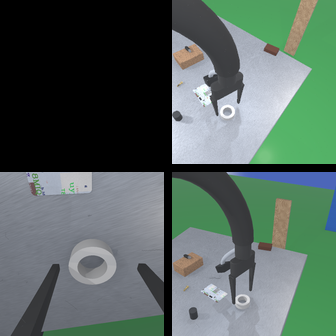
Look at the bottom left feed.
I wonder if the point at 93,231 is further away from the camera than the point at 77,323. Reply YES or NO.

NO

camera to the point at 109,198 distance pls
(in cm) Leave out the unit.

9.5

Say the depth of the point at 5,223. (in cm) Leave out the unit.

11.3

How much distance separates the camera from the point at 110,184? (in cm) Leave out the unit.

8.9

